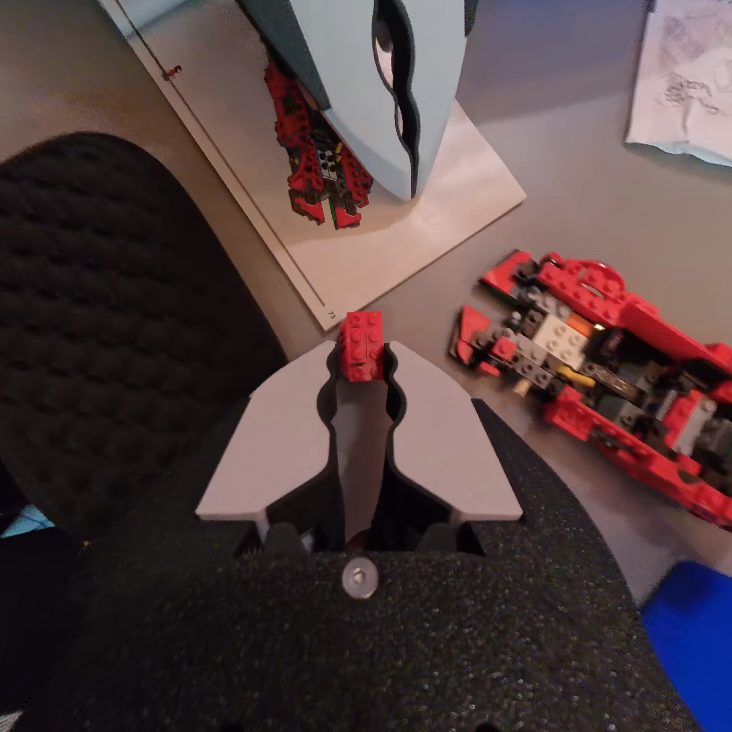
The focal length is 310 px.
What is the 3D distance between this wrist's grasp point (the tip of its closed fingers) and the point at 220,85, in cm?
15.7

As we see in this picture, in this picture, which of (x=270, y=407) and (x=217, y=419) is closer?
(x=270, y=407)

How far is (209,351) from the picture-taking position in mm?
137

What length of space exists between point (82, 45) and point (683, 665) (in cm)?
40.0

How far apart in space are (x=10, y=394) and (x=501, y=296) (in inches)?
9.01

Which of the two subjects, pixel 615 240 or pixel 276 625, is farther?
pixel 615 240

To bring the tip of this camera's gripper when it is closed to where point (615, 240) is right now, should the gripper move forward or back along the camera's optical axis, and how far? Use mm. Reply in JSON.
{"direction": "forward", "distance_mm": 19}

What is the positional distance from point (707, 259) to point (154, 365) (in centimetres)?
28.2

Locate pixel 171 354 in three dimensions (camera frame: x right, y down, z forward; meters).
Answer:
(-0.086, -0.005, 0.136)

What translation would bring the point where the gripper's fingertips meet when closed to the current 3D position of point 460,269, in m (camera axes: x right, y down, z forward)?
(0.051, -0.041, 0.016)

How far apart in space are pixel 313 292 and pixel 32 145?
0.162m

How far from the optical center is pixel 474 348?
0.490 ft

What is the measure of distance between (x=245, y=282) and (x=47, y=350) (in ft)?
0.290

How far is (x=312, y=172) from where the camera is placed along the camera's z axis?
159 millimetres

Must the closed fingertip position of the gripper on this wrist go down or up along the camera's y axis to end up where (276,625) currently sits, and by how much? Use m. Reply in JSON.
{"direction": "down", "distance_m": 0.047}

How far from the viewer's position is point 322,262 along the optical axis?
158 mm

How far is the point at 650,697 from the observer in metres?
0.041

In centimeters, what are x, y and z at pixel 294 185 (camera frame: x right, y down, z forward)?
(-3.7, -9.4, 15.9)

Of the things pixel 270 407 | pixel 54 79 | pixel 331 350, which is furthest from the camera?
pixel 54 79

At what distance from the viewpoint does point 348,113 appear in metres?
0.118

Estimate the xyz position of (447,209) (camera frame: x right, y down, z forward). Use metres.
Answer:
(0.043, -0.083, 0.162)

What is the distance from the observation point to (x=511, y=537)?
0.193ft

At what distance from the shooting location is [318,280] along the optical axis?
158 millimetres

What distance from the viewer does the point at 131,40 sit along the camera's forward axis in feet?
0.527

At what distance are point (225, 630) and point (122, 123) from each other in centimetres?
22.6

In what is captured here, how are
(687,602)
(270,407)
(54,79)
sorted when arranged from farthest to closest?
(54,79) > (687,602) > (270,407)

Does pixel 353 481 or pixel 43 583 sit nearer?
pixel 353 481
